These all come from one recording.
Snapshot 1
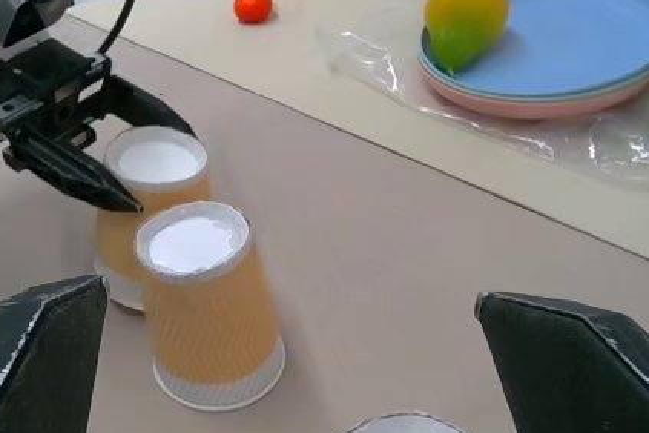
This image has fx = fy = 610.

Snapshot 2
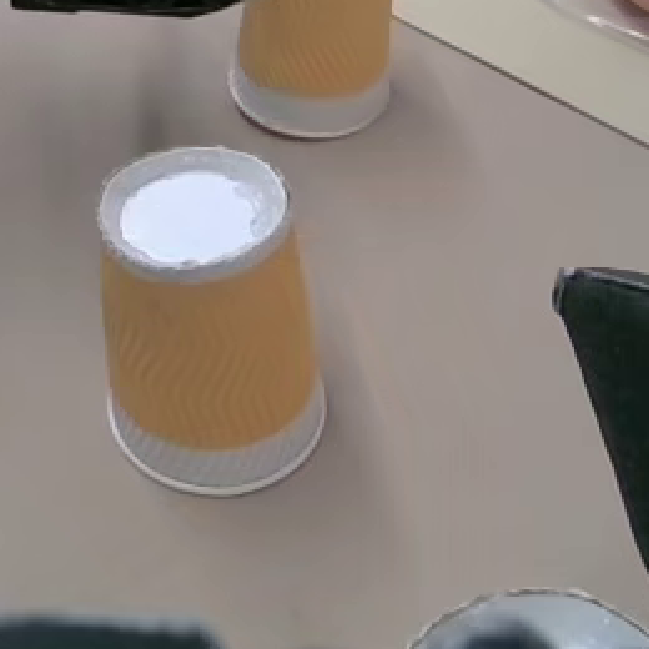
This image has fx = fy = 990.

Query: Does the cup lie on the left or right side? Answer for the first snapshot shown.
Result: Left
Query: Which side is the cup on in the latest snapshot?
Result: Left
